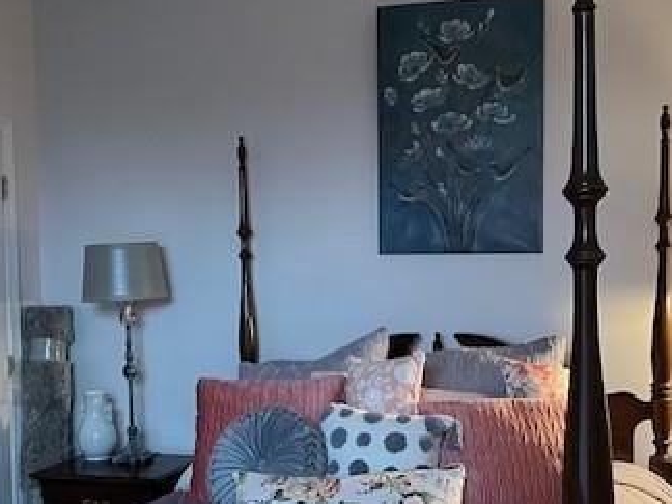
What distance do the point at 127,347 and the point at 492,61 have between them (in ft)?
5.57

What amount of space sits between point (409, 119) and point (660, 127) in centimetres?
83

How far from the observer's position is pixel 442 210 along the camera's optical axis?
3.62 metres

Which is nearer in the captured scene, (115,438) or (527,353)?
(527,353)

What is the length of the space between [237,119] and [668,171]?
153 centimetres

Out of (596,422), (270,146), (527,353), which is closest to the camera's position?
(596,422)

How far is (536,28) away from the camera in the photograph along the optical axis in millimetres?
3529

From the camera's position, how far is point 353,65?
3.75 m

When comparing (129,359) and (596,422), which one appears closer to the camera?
(596,422)

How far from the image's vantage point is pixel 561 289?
352 centimetres

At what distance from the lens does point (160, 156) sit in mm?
3985

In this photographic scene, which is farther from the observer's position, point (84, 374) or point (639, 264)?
point (84, 374)

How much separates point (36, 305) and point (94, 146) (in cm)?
67

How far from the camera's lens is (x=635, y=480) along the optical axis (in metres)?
3.03

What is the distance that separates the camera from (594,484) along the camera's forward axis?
1464 mm

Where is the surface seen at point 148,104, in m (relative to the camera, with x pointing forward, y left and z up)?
(4.01, 0.72, 0.56)

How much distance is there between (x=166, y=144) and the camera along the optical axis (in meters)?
3.98

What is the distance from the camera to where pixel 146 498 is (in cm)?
360

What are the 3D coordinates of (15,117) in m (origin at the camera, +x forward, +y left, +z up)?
(4.06, 1.26, 0.53)

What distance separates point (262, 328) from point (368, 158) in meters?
0.73

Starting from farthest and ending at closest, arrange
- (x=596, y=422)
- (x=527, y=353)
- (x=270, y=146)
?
(x=270, y=146) → (x=527, y=353) → (x=596, y=422)

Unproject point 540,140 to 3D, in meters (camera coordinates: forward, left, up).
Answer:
(3.53, -0.68, 0.37)

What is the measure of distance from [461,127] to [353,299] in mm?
711
